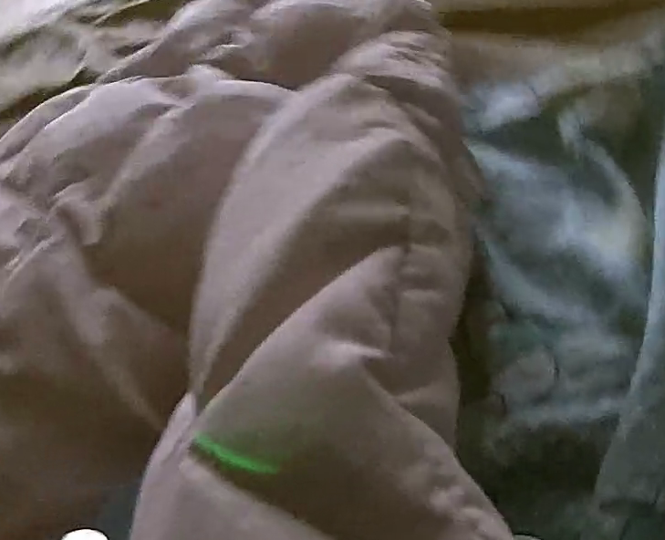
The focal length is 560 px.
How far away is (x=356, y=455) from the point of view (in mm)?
74

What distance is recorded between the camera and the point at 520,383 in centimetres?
16.4

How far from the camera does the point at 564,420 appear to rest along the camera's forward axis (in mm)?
151

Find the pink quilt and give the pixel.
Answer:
(89,247)

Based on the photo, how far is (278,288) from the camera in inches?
4.07

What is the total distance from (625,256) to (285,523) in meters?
0.148

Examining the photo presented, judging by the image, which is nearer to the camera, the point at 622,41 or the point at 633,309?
the point at 633,309

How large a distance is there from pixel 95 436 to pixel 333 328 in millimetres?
95

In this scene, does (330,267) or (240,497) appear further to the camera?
(330,267)

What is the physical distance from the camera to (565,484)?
0.456ft

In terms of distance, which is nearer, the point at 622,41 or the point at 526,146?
the point at 526,146

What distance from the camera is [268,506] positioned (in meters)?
0.072

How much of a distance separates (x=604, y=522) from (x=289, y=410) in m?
0.104

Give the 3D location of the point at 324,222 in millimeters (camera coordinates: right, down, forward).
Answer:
(-2, -9, 110)

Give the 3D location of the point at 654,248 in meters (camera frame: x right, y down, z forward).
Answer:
(0.107, -0.008, 0.164)

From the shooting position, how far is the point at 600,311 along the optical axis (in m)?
0.164

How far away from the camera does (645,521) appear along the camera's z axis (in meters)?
0.125

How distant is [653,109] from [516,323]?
0.113 metres
